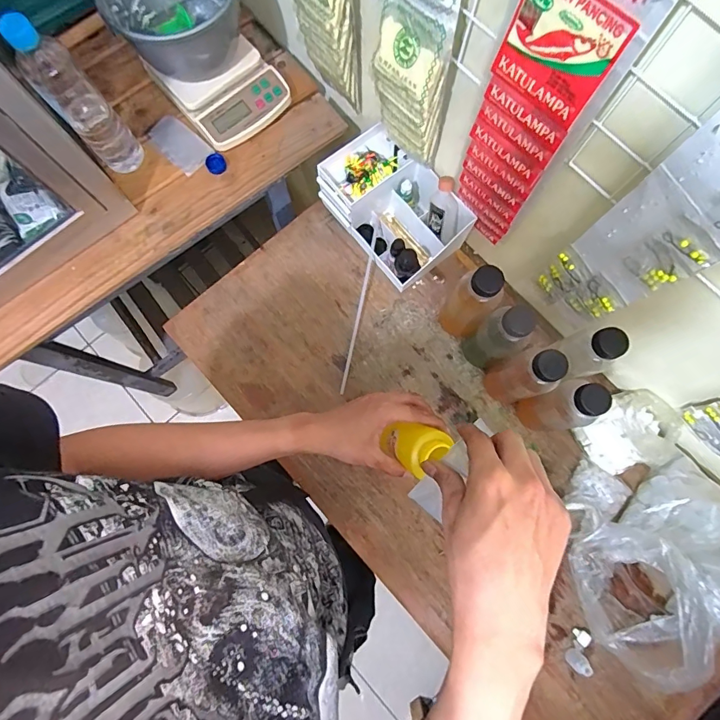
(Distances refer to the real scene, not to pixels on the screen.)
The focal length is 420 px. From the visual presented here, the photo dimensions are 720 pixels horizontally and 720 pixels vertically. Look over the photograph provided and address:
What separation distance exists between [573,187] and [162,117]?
2.108ft

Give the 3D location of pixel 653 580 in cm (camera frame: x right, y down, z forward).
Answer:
(45.7, 34.3, 65.9)

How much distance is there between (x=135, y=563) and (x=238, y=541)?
9.7 centimetres

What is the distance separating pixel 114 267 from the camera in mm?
654

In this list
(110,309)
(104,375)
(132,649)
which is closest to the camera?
(132,649)

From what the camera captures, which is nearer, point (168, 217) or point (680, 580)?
point (680, 580)

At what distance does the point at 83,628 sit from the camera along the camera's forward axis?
0.21m

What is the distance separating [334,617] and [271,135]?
69.3 centimetres

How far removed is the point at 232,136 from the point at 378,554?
0.70 meters

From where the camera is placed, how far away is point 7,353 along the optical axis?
63.4cm

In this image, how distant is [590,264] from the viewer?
1.716 feet

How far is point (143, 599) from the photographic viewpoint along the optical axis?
0.24m

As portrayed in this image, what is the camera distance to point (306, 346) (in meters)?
0.71

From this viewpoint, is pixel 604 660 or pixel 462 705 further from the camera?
pixel 604 660

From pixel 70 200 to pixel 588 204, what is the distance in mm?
678

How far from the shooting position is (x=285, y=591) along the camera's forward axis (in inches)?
12.75

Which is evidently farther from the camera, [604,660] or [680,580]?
[604,660]

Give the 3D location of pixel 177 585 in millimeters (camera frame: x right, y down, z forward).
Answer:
(-113, 139, 261)

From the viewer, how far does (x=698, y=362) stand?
1.797 ft

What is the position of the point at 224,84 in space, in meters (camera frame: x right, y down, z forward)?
(-0.214, -0.435, 0.668)

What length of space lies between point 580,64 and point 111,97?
0.75 metres

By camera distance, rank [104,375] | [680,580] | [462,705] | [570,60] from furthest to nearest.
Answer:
[104,375], [680,580], [570,60], [462,705]

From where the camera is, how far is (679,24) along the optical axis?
1.039 ft
